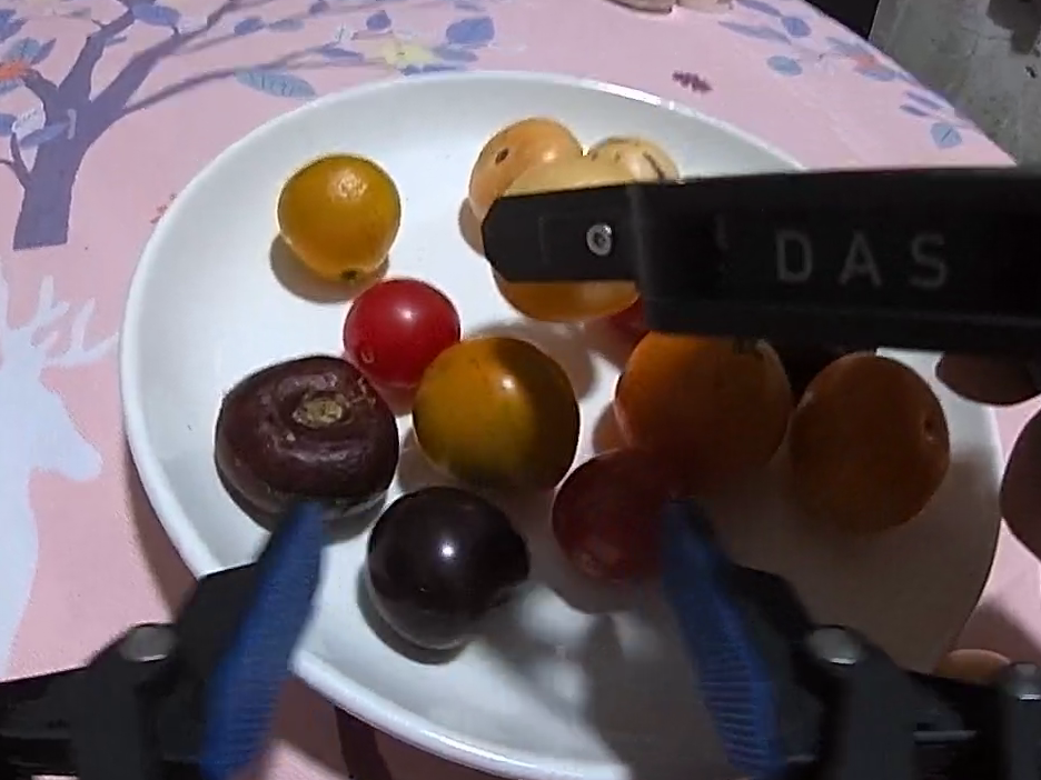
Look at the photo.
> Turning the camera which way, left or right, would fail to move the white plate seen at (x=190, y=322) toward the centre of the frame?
right
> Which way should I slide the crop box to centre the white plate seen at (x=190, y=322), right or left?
left
